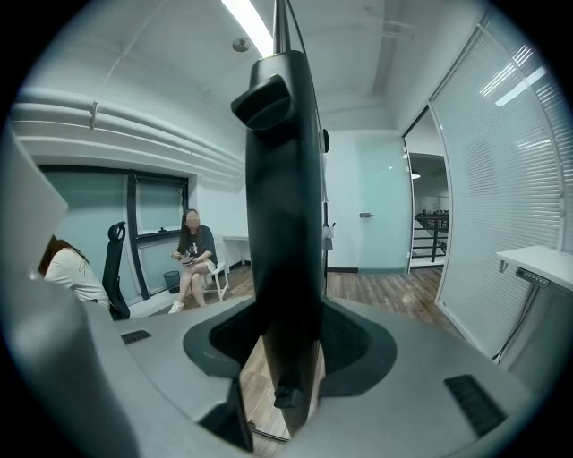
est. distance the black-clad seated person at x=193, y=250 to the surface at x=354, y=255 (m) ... 2.47
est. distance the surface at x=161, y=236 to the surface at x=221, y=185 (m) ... 1.45
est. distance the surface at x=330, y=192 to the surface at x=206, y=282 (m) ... 2.58
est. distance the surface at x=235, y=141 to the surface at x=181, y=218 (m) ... 2.01
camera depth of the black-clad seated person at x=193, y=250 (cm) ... 148
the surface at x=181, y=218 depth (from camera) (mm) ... 2015
